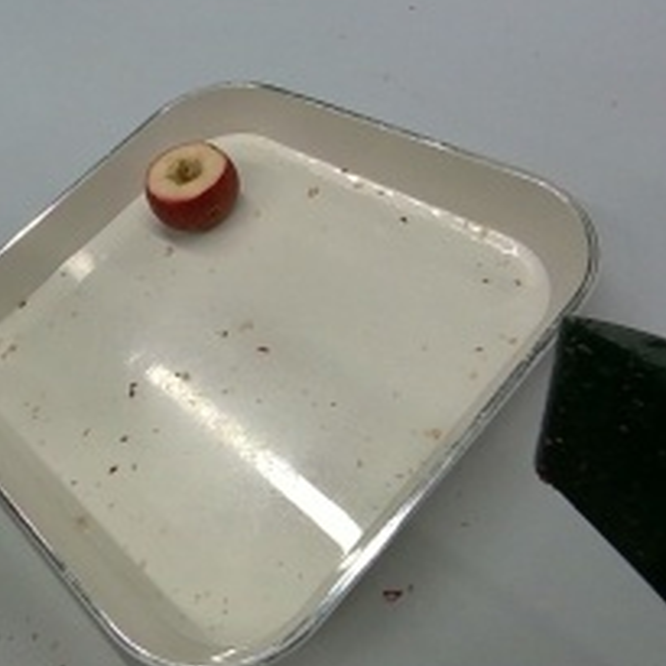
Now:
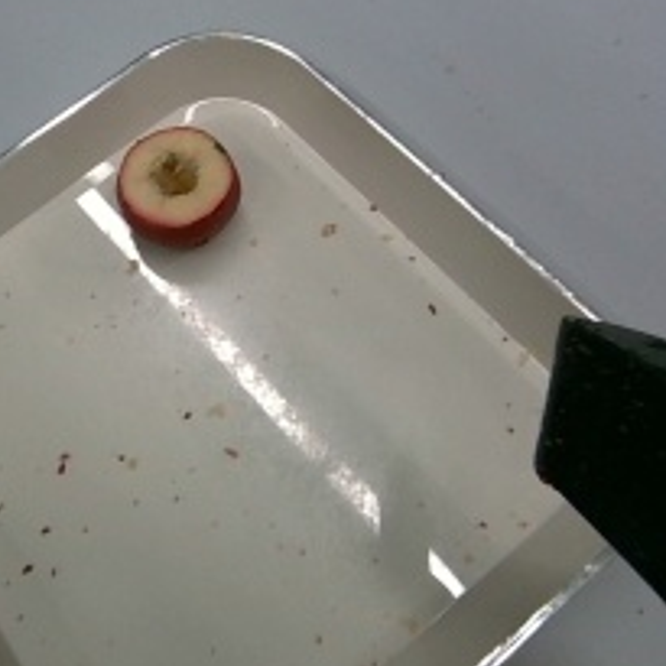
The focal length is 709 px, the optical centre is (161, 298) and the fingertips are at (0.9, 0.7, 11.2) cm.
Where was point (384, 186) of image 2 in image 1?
[346, 150]
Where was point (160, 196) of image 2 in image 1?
[177, 186]
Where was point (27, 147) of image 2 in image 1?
[80, 186]
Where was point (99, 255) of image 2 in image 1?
[143, 250]
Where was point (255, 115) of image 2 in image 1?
[247, 140]
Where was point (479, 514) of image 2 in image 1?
[474, 343]
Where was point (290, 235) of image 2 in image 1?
[284, 203]
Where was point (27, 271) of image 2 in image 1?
[91, 274]
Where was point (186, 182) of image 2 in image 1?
[193, 173]
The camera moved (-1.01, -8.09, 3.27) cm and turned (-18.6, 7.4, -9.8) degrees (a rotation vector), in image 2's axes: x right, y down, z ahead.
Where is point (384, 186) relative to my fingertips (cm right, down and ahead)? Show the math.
In image 1: (346, 150)
Lens distortion: small
Without the rotation = (346, 150) rotated by (18.6, -7.4, 9.8) degrees = (312, -77)
Shift in y = -77 - 186 = -263 px
Pixels from centre = -77 - 298 = -375 px
Depth = (focal length × move down - pixels from centre × move ahead) / shift = (709 × (-8.09) - (-375) × 3.27) / (-263) = (-5735.81 - (-1226.25)) / (-263) = -4509.56 / (-263) = 17.1 cm
Right of the camera = (x - centre x) × depth / focal length = (384 - 161) × 17.1 / 709 = 5.4 cm
Down from the camera = (y - centre y) × depth / focal length = (186 - 298) × 17.1 / 709 = -2.7 cm
Offset = (right, down, depth) - fingertips = (5.4, -2.7, 17.1) - (0.9, 0.7, 11.2) = (4.5, -3.4, 5.9) cm
Would the fingertips close on that exact spot? no
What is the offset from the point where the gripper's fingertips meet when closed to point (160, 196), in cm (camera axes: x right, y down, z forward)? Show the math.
In image 1: (177, 186)
Lens distortion: small
Without the rotation = (177, 186) rotated by (18.6, -7.4, 9.8) degrees = (124, -76)
Shift in y = -76 - 196 = -272 px
Pixels from centre = -76 - 298 = -374 px
Depth = (focal length × move down - pixels from centre × move ahead) / shift = (709 × (-8.09) - (-374) × 3.27) / (-272) = (-5735.81 - (-1222.98)) / (-272) = -4512.83 / (-272) = 16.6 cm
Right of the camera = (x - centre x) × depth / focal length = (160 - 161) × 16.6 / 709 = 0.0 cm
Down from the camera = (y - centre y) × depth / focal length = (196 - 298) × 16.6 / 709 = -2.4 cm
Offset = (right, down, depth) - fingertips = (0.0, -2.4, 16.6) - (0.9, 0.7, 11.2) = (-0.9, -3.1, 5.4) cm
Would the fingertips close on that exact spot? no
